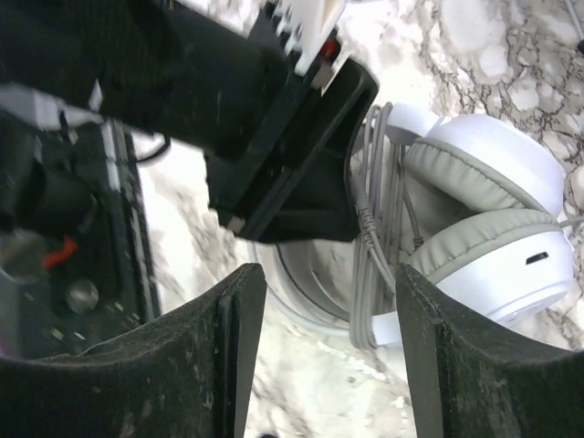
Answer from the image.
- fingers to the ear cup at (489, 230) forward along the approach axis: 5.0 cm
